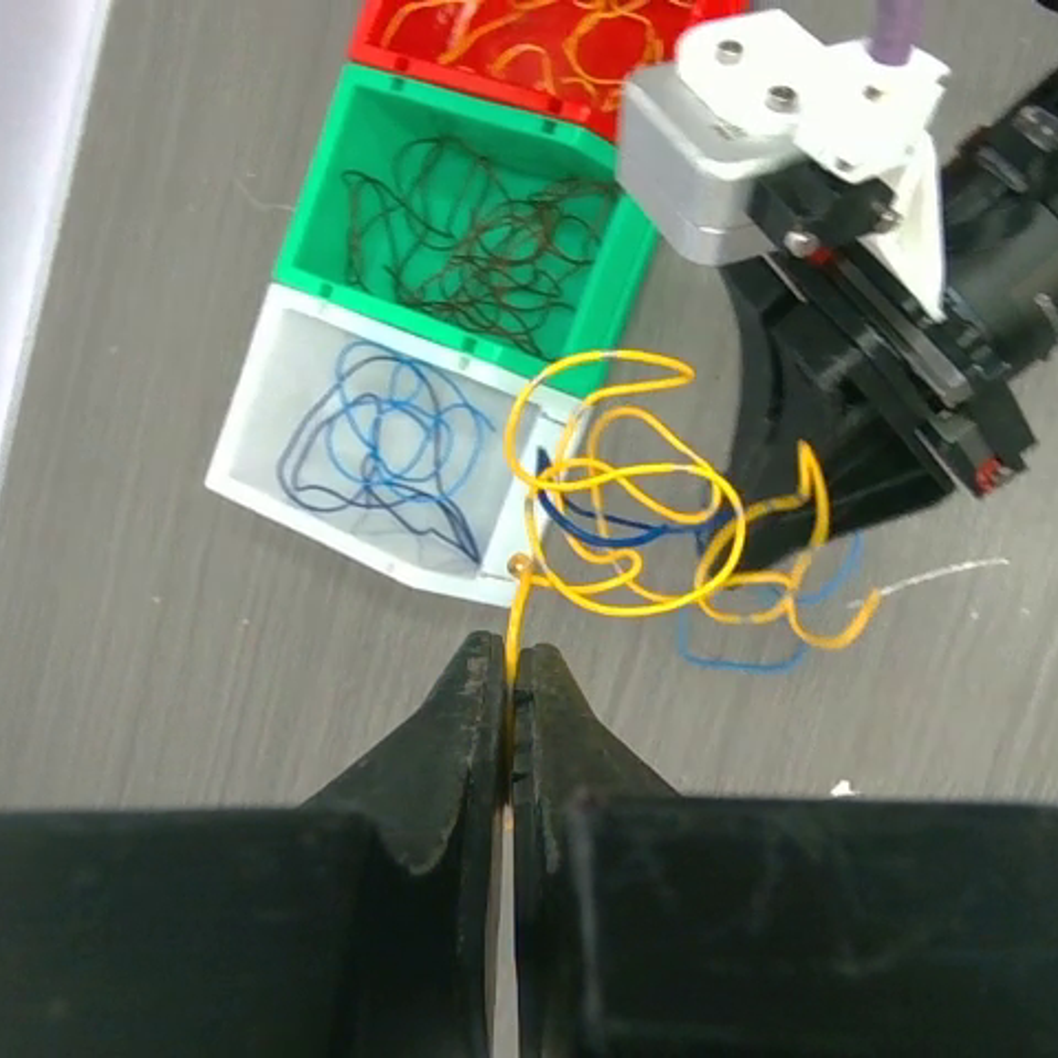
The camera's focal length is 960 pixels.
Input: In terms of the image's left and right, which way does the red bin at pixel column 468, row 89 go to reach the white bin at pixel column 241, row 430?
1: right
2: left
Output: 2
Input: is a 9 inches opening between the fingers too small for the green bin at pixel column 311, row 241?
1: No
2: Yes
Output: 1
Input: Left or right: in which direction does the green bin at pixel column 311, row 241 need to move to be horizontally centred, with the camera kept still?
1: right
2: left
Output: 1
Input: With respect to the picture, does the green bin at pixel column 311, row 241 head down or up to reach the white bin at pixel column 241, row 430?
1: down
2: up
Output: 1
